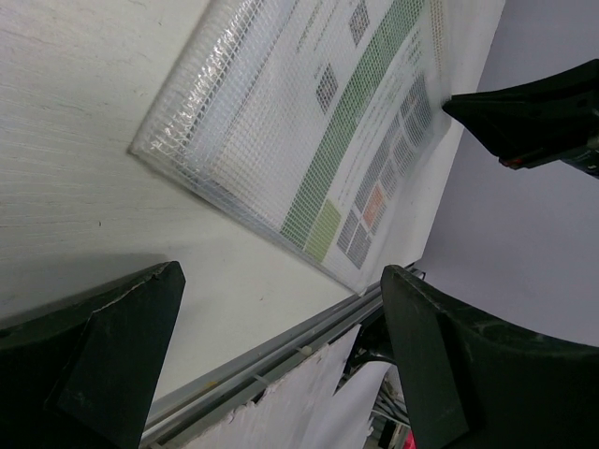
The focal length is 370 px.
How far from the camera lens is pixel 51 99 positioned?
9.2 cm

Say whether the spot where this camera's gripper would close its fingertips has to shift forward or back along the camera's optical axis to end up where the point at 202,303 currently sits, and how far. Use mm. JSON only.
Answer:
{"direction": "forward", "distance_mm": 25}

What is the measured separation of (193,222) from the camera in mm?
151

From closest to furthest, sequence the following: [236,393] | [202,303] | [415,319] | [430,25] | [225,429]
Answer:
1. [415,319]
2. [202,303]
3. [225,429]
4. [236,393]
5. [430,25]

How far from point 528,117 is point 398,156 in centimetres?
11.6

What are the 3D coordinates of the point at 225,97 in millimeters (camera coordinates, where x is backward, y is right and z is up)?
(-142, -26, 51)

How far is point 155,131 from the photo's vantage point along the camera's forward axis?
4.77 inches

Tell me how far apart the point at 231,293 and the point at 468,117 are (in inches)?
11.88

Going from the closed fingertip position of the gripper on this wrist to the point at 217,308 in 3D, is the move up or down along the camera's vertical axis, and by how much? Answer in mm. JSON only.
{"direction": "down", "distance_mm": 24}

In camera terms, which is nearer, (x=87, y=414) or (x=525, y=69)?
(x=87, y=414)

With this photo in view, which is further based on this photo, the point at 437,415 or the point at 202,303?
the point at 202,303

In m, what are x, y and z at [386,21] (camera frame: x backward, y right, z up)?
(-0.235, 0.060, 0.133)

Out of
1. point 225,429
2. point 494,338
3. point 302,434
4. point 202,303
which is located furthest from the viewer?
point 302,434

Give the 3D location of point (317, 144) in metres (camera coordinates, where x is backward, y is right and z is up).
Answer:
(-0.213, 0.015, 0.048)

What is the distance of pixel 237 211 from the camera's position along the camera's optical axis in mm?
173

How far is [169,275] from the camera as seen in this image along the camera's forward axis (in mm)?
138

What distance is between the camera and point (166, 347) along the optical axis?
13.6cm

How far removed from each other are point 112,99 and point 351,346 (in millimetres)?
410

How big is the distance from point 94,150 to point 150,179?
0.022 m

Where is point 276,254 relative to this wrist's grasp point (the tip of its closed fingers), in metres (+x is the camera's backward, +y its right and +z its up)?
(-0.070, -0.004, 0.001)

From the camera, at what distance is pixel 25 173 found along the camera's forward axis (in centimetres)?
9.3

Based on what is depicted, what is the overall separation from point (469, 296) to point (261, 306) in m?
0.644

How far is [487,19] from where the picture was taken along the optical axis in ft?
1.702

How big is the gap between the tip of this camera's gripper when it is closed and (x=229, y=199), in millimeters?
40

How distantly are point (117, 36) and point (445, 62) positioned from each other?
14.75 inches

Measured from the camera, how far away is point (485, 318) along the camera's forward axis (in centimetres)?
8.8

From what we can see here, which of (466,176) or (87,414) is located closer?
(87,414)
